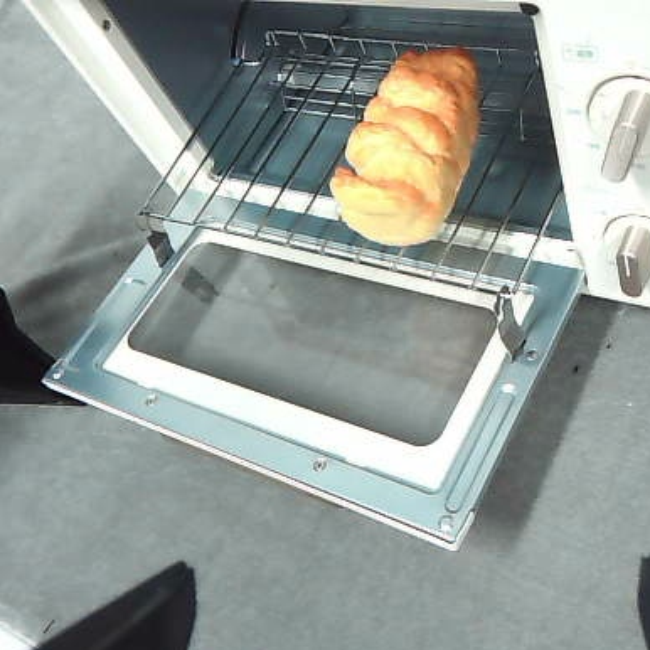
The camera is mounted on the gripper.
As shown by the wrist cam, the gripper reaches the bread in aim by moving up.
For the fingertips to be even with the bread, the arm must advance 27.5 cm.
